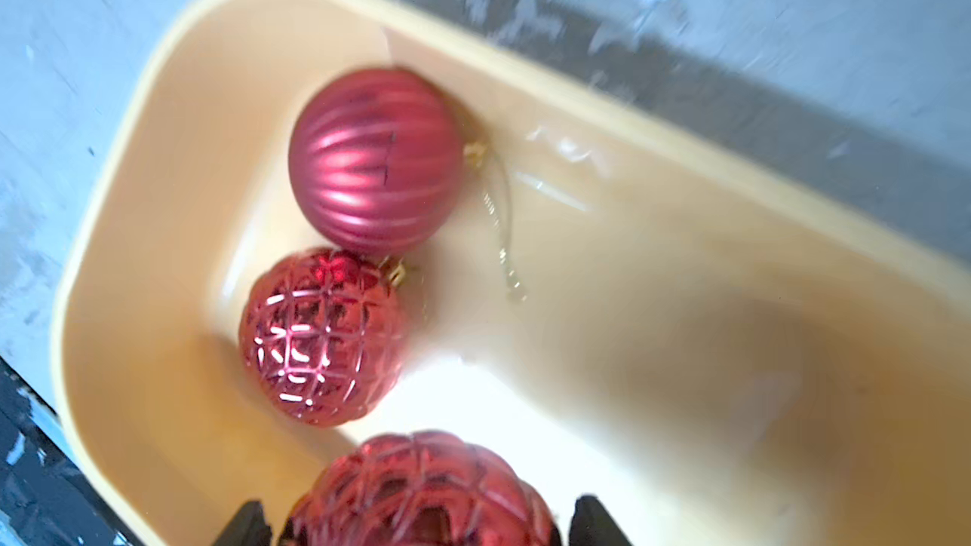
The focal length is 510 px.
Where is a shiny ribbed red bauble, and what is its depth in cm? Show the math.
Location: (378, 136)
Opposite edges: (289, 162), (462, 162)
Apparent size = 462 - 289 = 173 px
Physical size ≈ 5.4 cm
Depth = focal length · physical size / apparent size = 510 · 5.4 / 173 = 15.9 cm
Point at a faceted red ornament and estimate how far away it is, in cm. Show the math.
Location: (322, 330)
Opposite edges: (277, 264), (374, 406)
Apparent size = √((374 - 277)² + (406 - 264)²) = 172 px
Physical size ≈ 5.1 cm
Depth = focal length · physical size / apparent size = 510 · 5.1 / 172 = 15.1 cm
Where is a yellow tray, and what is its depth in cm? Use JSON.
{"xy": [840, 443], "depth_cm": 14.6}
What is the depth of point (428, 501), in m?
0.08
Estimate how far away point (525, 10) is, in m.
0.19
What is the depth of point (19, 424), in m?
0.27
